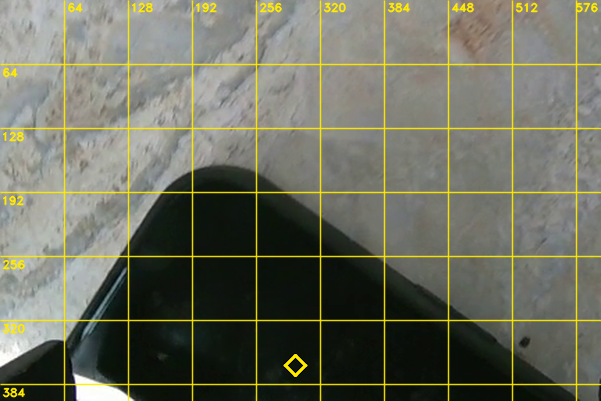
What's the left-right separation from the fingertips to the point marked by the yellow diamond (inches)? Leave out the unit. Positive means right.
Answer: -0.3
